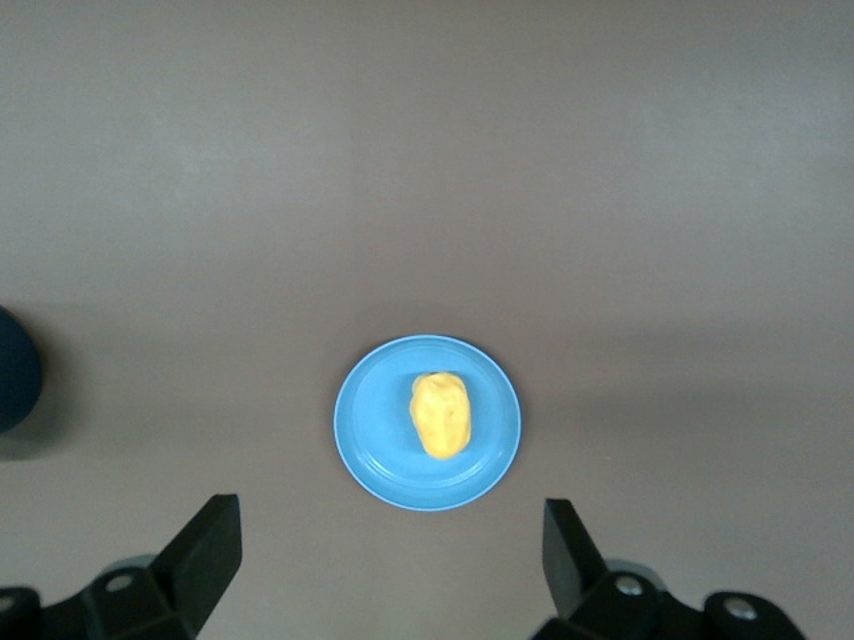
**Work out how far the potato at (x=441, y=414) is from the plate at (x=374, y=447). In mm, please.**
105 millimetres or so.

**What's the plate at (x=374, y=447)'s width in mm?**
Maybe 199 millimetres.

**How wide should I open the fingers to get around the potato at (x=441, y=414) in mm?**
59 millimetres or so.

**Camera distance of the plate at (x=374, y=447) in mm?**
The camera is 568 millimetres from the plate at (x=374, y=447).

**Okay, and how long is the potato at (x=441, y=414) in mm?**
close to 89 millimetres

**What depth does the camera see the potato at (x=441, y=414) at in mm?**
The camera is 508 millimetres from the potato at (x=441, y=414).

